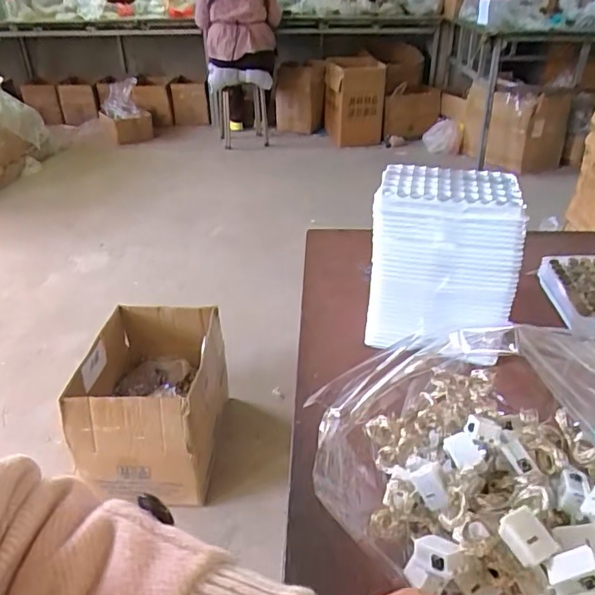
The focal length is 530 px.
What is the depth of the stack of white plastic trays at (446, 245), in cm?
51.1
